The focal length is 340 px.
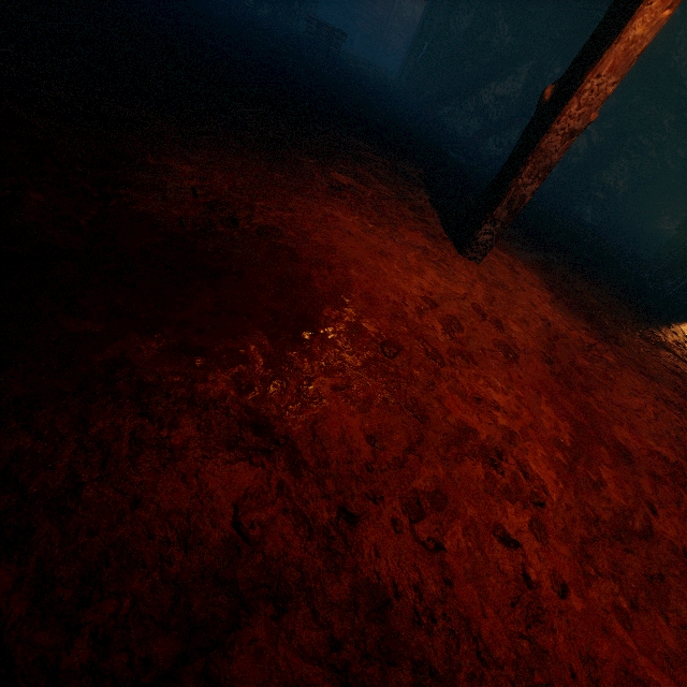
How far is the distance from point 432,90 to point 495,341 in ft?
40.5

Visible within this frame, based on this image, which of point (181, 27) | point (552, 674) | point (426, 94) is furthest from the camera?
point (426, 94)

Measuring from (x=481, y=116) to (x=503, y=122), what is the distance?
680 millimetres

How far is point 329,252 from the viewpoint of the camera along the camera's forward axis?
2.15 meters

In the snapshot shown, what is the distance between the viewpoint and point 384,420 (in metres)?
1.51

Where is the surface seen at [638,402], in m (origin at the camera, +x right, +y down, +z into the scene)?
(2.27, 0.45, 2.64)

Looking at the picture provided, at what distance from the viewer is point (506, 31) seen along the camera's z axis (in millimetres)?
9906

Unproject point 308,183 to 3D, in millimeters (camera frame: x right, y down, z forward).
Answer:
(-324, -1489, 3188)

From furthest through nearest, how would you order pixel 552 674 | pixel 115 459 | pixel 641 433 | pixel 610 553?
pixel 641 433
pixel 610 553
pixel 552 674
pixel 115 459

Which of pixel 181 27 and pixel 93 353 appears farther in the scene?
pixel 181 27

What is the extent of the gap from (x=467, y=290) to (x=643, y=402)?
1602 mm

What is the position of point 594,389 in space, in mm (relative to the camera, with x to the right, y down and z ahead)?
(1898, 346, 2602)

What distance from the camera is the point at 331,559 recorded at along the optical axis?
3.45 ft

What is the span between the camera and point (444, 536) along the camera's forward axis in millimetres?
1267

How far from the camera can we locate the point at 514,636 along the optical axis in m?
1.14

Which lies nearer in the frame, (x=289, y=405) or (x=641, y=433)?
(x=289, y=405)

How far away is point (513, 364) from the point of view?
2.33m

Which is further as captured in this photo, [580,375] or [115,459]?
[580,375]

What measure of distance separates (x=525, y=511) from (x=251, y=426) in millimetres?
1233

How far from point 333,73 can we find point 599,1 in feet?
18.8

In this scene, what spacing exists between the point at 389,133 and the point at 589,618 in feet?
20.7

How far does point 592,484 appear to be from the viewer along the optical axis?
182 centimetres

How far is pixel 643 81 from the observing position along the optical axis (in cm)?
796
